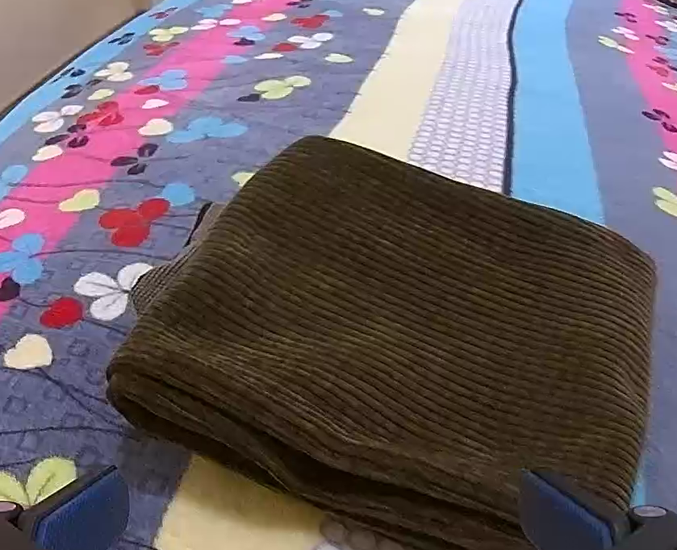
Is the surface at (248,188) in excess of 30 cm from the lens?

Yep

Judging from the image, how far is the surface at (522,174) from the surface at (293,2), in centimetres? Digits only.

66.7

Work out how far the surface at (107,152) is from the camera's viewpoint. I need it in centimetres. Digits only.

63.9

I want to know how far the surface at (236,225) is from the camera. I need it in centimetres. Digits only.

40.7

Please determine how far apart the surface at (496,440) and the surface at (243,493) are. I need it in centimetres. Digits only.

15.2

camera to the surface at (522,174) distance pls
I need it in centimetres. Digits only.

61.9

